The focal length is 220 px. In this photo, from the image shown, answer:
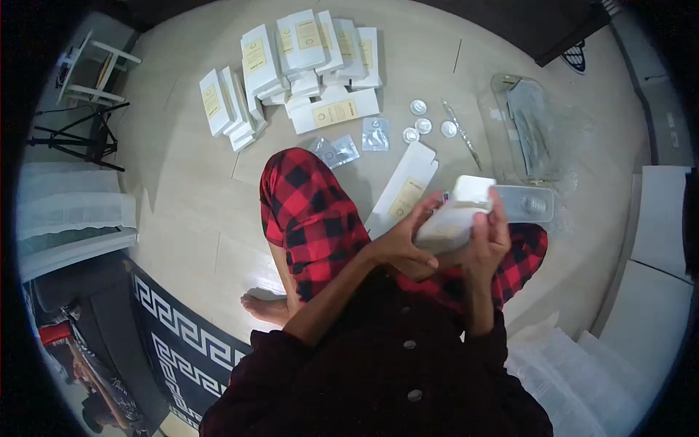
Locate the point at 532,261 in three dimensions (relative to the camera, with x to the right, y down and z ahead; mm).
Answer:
(371, 81, 370)

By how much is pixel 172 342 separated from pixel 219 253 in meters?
0.591

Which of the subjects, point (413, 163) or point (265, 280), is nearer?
point (413, 163)

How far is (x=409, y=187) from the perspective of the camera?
48.2cm

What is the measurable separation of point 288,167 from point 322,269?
20.0 cm

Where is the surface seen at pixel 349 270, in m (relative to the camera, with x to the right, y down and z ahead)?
(-0.016, 0.072, 0.339)

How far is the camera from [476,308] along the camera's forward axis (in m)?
0.289

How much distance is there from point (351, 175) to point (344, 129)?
0.109 m

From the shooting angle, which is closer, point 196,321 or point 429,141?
point 429,141

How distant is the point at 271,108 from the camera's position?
0.477 metres

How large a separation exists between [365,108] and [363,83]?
6.3cm

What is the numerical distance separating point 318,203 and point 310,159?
97 mm

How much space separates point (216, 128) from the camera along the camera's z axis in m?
0.400

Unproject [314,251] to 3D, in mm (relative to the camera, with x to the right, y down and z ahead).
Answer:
(-79, 49, 385)

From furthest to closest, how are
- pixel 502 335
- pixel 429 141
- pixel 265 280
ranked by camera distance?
pixel 265 280, pixel 429 141, pixel 502 335

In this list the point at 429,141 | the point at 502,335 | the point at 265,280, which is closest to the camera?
the point at 502,335

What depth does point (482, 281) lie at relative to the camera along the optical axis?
0.275 meters

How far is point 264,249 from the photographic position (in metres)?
0.522

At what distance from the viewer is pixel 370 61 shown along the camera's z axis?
0.421 meters

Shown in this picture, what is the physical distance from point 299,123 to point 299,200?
206 mm

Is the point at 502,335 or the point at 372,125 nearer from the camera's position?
the point at 502,335

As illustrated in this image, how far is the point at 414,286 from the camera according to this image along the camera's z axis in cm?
42.0

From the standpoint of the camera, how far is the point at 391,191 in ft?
1.609
